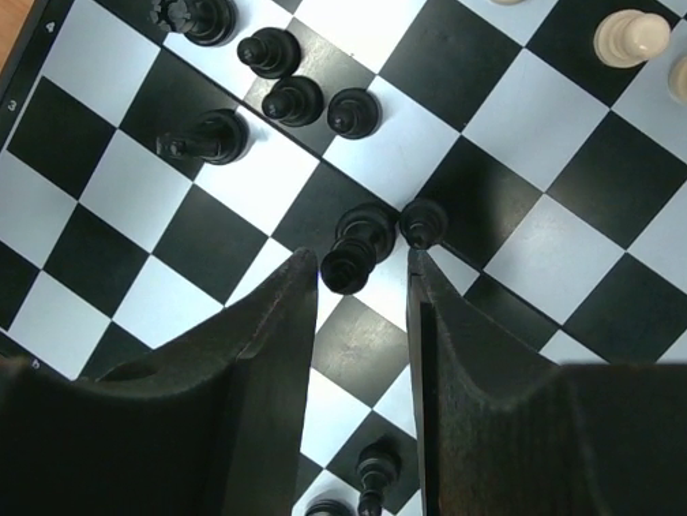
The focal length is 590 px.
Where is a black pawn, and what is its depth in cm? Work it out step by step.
Position in the image: (267, 51)
Endpoints: (269, 27), (269, 78)
Span in the image = 78 - 27 = 51 px
Physical span ≈ 1.5 cm
Distance = focal length * physical span / span in the image = 590 * 1.5 / 51 = 17.4 cm
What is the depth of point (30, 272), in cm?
21.3
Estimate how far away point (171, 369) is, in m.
0.07
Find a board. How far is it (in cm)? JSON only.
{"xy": [641, 260], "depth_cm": 18.2}
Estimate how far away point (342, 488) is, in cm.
21.4
